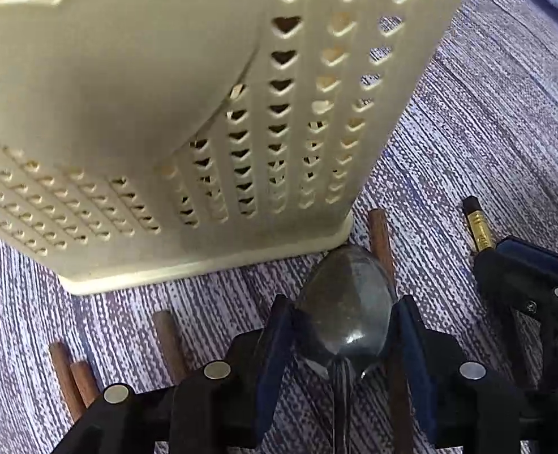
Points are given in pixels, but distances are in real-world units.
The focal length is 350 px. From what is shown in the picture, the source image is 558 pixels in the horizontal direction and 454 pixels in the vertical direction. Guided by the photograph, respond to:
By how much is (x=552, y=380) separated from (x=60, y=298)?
0.197 m

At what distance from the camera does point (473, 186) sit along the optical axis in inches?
6.33

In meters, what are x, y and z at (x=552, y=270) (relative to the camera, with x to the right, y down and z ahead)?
(0.109, 0.019, 0.109)

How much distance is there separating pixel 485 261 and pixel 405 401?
2.66 inches

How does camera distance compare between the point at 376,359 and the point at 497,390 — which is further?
the point at 376,359

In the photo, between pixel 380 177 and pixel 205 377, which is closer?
pixel 205 377

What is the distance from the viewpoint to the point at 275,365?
9.1 centimetres

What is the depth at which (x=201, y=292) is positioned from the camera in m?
0.140

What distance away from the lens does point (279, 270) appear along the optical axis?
144mm

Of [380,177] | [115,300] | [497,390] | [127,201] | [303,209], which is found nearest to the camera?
[497,390]

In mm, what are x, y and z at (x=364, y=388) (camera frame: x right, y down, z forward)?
(31, 63, 122)

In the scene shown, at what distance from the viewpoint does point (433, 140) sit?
0.174m

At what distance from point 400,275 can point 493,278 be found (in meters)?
0.041

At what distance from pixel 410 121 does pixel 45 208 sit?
0.179 meters

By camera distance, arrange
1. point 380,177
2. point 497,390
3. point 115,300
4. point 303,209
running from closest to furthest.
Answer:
point 497,390 < point 303,209 < point 115,300 < point 380,177

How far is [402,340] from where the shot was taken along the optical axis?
10.0 cm

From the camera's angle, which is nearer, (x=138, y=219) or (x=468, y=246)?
(x=138, y=219)

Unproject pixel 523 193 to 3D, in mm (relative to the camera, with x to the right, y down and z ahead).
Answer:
(134, -18, 159)

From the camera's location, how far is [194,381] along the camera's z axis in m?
0.077

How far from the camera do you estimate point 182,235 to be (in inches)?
4.56

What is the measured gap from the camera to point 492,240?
140mm
